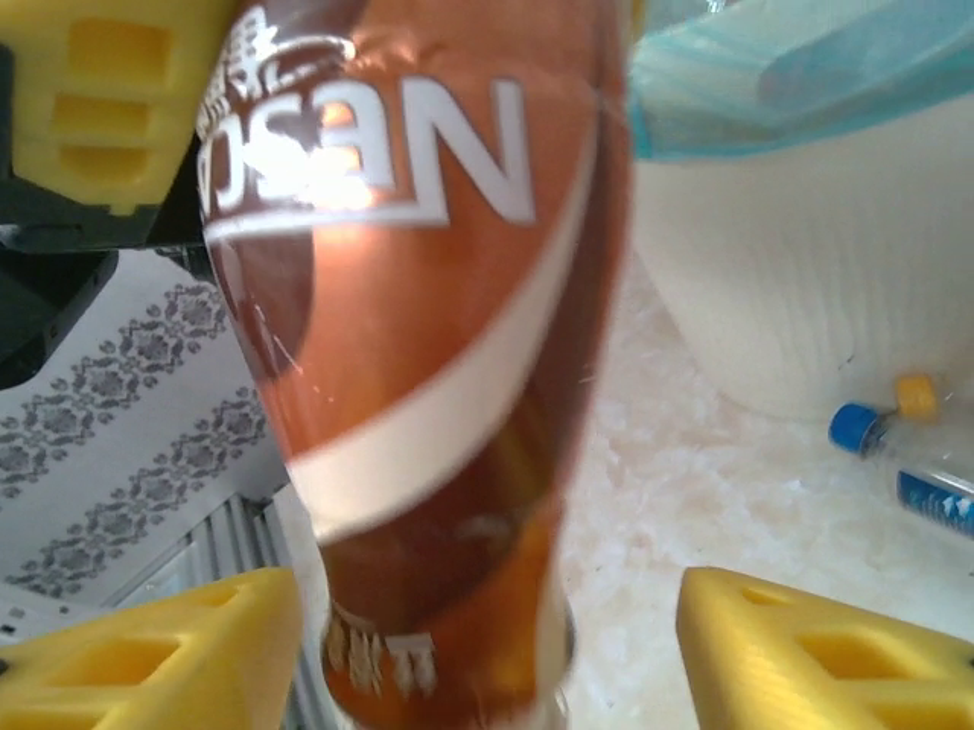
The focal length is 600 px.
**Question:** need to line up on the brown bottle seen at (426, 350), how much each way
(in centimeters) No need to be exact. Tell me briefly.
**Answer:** Shift 1 centimetre to the left and 5 centimetres up.

